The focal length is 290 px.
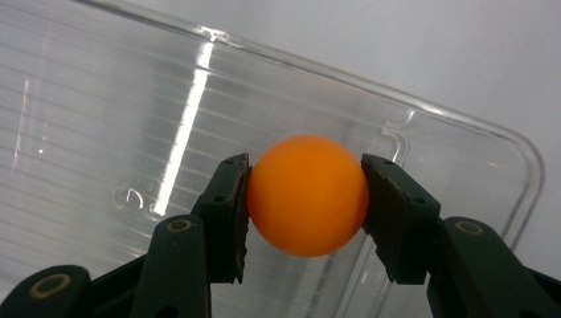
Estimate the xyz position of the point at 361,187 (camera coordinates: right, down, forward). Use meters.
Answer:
(0.025, 0.009, 0.087)

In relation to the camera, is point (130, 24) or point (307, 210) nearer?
point (307, 210)

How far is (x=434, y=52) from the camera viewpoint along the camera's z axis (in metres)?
0.131

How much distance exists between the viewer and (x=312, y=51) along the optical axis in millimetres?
134

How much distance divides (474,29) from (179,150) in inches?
5.90

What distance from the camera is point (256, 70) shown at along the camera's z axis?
0.450ft

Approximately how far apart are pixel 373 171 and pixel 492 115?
0.086m

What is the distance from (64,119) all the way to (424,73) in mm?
180

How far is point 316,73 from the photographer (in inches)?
5.34

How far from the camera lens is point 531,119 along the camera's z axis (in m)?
0.132

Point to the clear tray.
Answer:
(99,119)

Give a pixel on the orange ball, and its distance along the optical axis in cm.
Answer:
(307, 195), 7.9 cm

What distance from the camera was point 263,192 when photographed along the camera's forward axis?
0.084 m

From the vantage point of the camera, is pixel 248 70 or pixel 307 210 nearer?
pixel 307 210

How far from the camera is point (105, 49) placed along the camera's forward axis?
5.53 inches

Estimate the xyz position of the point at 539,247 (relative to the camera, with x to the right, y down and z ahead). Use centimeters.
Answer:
(12.9, 4.4, 14.1)

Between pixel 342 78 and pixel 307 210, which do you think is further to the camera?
pixel 342 78

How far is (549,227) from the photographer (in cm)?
13.9

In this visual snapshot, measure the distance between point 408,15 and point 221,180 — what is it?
11.3 cm
